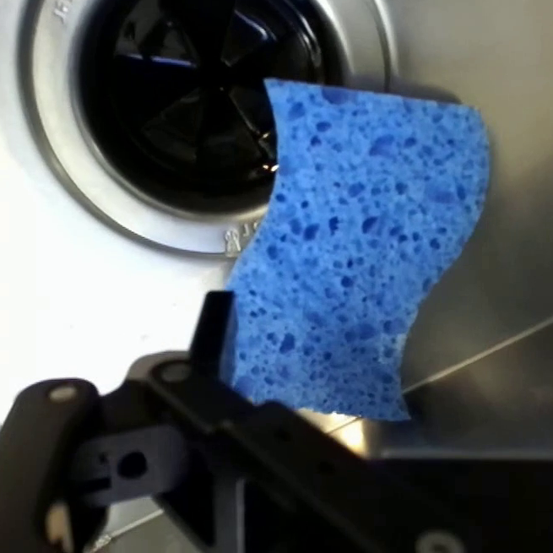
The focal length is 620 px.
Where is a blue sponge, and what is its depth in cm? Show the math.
Pixel: (378, 195)
Opposite edges: (323, 411), (384, 94)
Apparent size = √((384 - 323)² + (411 - 94)²) = 323 px
Real size ≈ 11.1 cm
Depth = focal length × real size / apparent size = 620 × 11.1 / 323 = 21.3 cm
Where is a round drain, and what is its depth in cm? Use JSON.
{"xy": [209, 26], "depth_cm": 22.3}
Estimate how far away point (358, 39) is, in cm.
19.9
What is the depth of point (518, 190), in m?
0.22
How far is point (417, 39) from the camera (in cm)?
19.9
